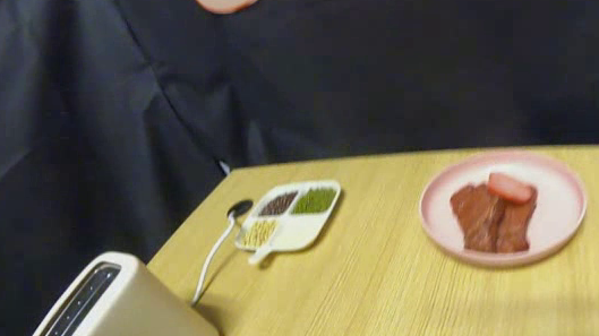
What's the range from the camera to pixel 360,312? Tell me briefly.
Depth: 34.6cm.
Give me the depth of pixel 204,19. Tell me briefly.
Roughly 81.7cm.
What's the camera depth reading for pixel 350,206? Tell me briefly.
The camera is 52.7cm from pixel 350,206.
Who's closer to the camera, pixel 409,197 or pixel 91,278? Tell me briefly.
Pixel 91,278 is in front.
